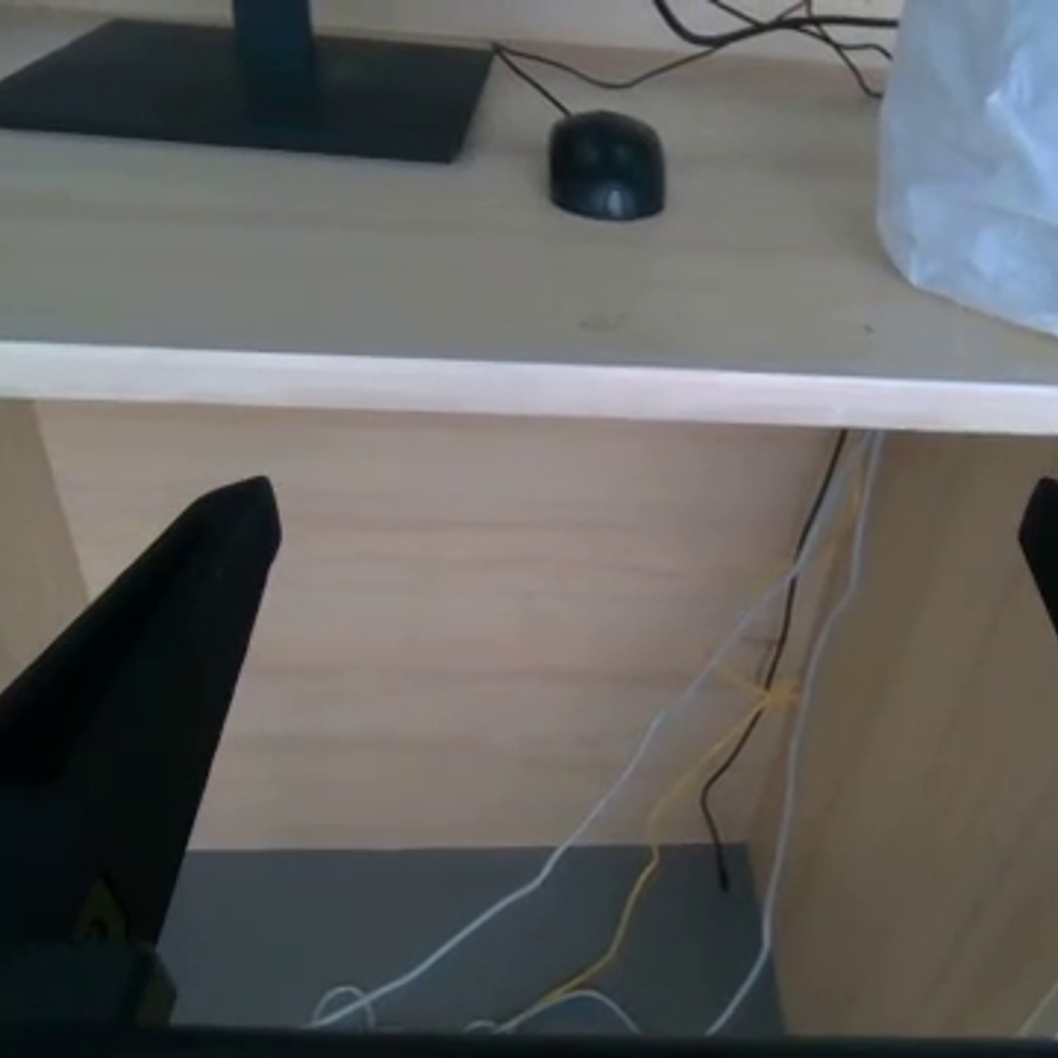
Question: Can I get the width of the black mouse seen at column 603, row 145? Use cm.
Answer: Approx. 4.8 cm

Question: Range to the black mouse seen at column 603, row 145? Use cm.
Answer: Approx. 40.1 cm

